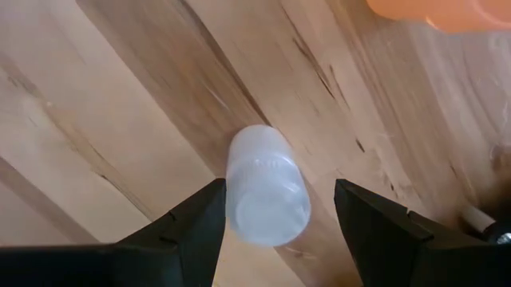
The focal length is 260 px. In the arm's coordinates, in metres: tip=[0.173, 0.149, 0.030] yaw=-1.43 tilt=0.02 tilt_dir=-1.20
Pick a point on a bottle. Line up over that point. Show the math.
Bottle: pixel (268, 203)
Spot straight below the gripper: (284, 188)
Offset right in the image ≈ -0.007 m
Offset up in the image ≈ -0.001 m
Image right, in the arm's axes = (cos(yaw), sin(yaw)) = (cos(-1.43), sin(-1.43)) = (0.140, -0.990)
Image up, in the arm's axes = (-sin(yaw), cos(yaw)) = (0.990, 0.140)
Move = offset right × image right + offset up × image up = -0.007 × (0.140, -0.990) + (-0.001) × (0.990, 0.140) = (-0.002, 0.007) m
Target = tip + move = (0.173, 0.149) + (-0.002, 0.007) = (0.171, 0.156) m
Distance to move = √((-0.002)² + 0.007²) = 0.007 m
Lined up to begin with (within 0.02 m)? 0.007 < 0.02, so yes
